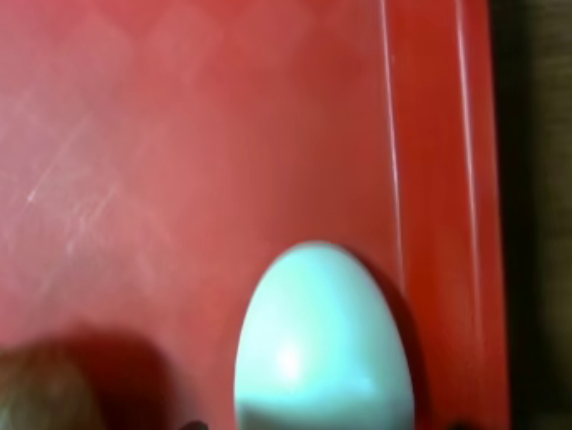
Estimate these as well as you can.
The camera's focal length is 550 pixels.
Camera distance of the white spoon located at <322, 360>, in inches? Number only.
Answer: 3.8
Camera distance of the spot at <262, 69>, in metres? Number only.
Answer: 0.104
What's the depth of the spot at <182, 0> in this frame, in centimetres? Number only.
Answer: 10.6
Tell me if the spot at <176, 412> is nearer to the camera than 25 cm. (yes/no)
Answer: yes
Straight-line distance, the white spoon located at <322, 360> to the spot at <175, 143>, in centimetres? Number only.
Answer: 5.0
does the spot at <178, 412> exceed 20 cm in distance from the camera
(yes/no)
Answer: no
